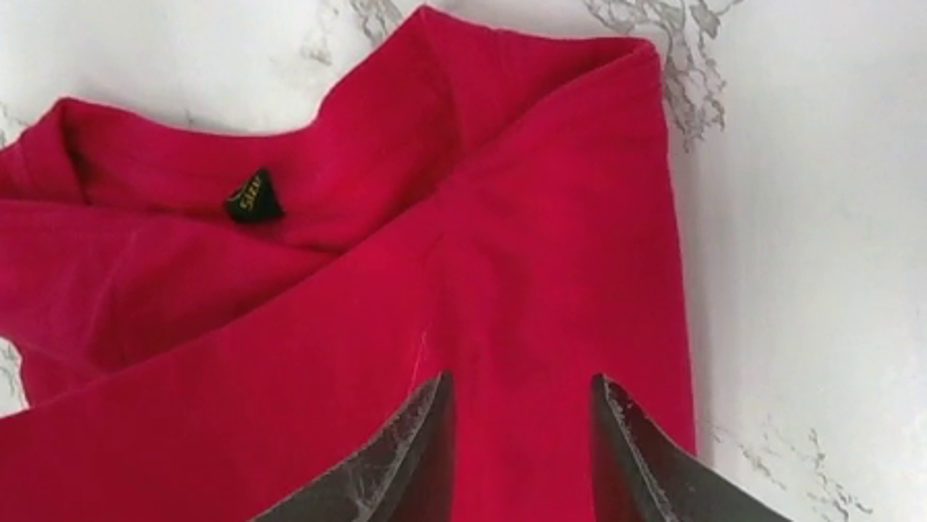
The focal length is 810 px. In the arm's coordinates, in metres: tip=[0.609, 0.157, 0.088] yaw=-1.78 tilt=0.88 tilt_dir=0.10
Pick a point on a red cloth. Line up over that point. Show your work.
Red cloth: at (476, 228)
Where the gripper would land: (591, 367)
Gap right in the image ≈ -0.029 m
Gap up in the image ≈ 0.034 m
Image right, in the arm's axes = (cos(yaw), sin(yaw)) = (cos(-1.78), sin(-1.78)) = (-0.208, -0.978)
Image up, in the arm's axes = (-sin(yaw), cos(yaw)) = (0.978, -0.208)
Move = gap right · image right + gap up · image up = -0.029 · (-0.208, -0.978) + 0.034 · (0.978, -0.208) = (0.039, 0.021) m
New position = tip + move = (0.609, 0.157) + (0.039, 0.021) = (0.648, 0.178) m
Distance to move = √(0.039² + 0.021²) = 0.044 m
Already lined up (within 0.02 m)? 0.044 ≥ 0.02, so no
